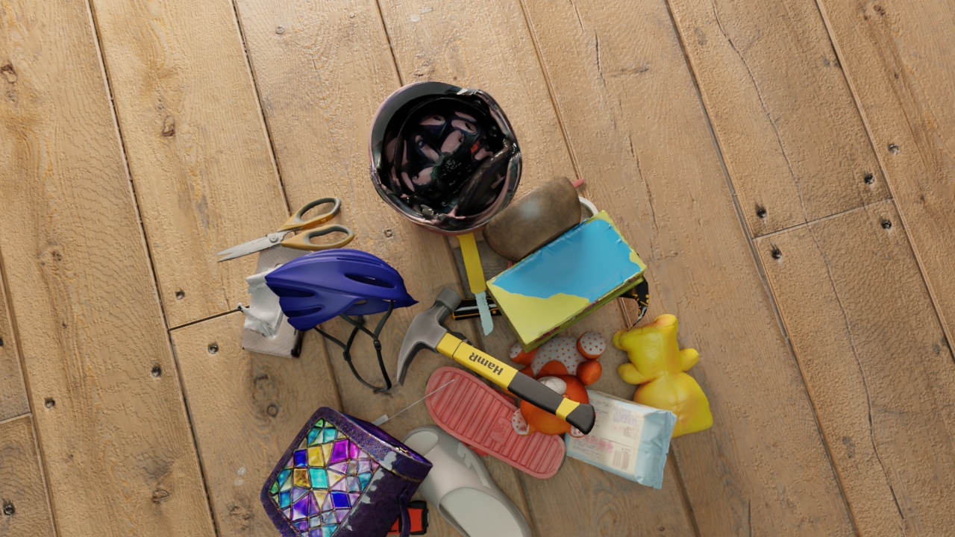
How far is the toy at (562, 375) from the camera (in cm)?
105.3
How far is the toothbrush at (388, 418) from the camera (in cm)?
107.9
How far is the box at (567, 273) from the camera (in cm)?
105.4
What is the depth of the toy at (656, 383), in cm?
108.4
